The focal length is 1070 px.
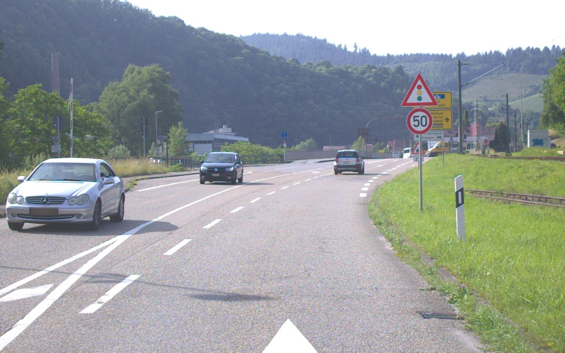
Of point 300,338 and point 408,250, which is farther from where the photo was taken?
point 408,250

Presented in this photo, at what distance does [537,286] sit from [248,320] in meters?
2.82

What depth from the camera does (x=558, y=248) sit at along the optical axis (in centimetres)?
1394

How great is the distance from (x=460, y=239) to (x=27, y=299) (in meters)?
6.88

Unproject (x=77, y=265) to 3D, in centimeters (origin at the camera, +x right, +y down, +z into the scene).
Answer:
(-254, 109, 1334)

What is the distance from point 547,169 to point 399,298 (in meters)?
31.0

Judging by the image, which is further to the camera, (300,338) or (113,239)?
(113,239)

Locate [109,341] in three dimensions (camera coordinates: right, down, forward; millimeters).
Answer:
(-1305, 1238, 8108)

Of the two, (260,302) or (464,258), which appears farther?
(464,258)

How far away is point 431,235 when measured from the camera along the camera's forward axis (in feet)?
56.3

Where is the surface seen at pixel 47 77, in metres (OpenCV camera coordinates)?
(-17.33, -7.26, 79.17)

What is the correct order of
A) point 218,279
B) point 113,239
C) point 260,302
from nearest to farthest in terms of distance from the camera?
point 260,302, point 218,279, point 113,239

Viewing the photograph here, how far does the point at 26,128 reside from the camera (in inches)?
2981

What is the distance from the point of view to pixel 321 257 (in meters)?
15.0

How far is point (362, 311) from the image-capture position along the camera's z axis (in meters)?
10.2

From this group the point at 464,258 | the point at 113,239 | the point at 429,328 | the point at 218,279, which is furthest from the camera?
the point at 113,239

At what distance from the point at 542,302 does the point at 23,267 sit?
6581mm

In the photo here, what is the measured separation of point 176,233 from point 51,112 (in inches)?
2477

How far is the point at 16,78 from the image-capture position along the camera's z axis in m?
62.7

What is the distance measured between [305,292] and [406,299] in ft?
3.50

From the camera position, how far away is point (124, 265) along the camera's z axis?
13.4 m

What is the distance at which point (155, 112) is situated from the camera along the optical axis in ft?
221

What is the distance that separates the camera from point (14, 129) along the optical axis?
68.3 metres
